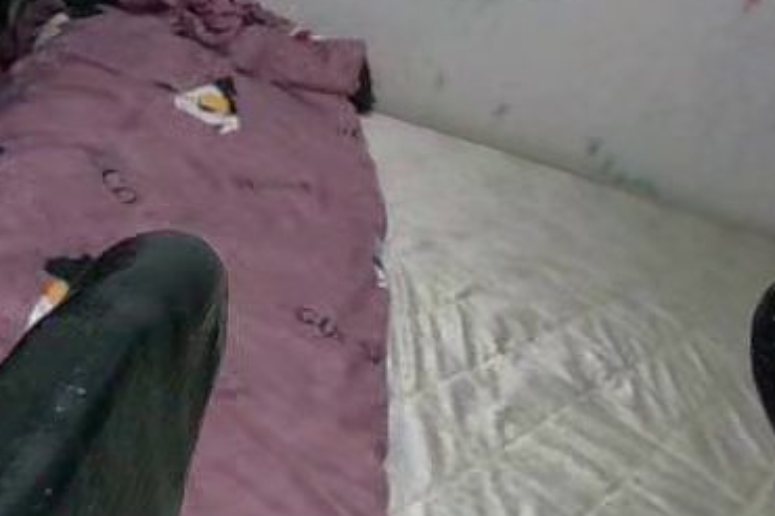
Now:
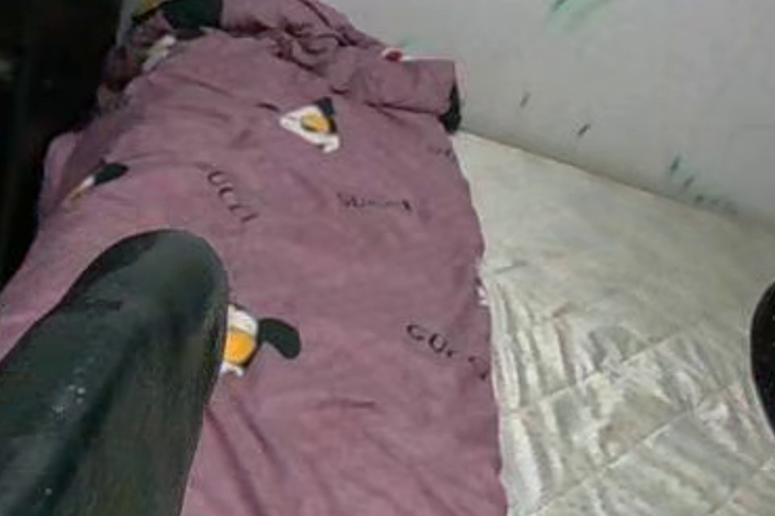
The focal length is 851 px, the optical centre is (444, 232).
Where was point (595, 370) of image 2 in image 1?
[498, 352]
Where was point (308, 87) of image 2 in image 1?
[210, 66]
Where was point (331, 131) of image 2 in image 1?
[231, 111]
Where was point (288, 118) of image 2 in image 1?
[184, 98]
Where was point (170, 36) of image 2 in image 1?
[63, 14]
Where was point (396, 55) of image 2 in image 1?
[305, 34]
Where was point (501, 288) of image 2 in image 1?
[404, 270]
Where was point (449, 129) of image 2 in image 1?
[360, 109]
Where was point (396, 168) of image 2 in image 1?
[299, 150]
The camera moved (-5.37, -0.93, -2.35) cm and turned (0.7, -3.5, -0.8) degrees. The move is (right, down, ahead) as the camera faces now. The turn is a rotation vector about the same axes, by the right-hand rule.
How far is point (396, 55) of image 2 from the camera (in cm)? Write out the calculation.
Same point in image 1: (305, 34)
Lens distortion: small
Without the rotation = (305, 34) rotated by (-0.7, 3.5, 0.8) degrees = (361, 45)
Disparity in x = 361 - 396 = -35 px
Pixels from centre = 361 - 444 = -83 px
Depth = (focal length * move right - pixels from centre * move ahead) / disparity = (851 * (-5.37) - (-83) * (-2.35)) / (-35) = (-4569.87 - 195.05) / (-35) = -4764.92 / (-35) = 136.1 cm
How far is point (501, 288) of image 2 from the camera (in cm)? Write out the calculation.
Same point in image 1: (404, 270)
Lens distortion: small
Without the rotation = (404, 270) rotated by (-0.7, 3.5, 0.8) degrees = (455, 280)
Disparity in x = 455 - 501 = -46 px
Pixels from centre = 455 - 444 = 11 px
Depth = (focal length * move right - pixels from centre * move ahead) / disparity = (851 * (-5.37) - 11 * (-2.35)) / (-46) = (-4569.87 - (-25.85)) / (-46) = -4544.02 / (-46) = 98.8 cm
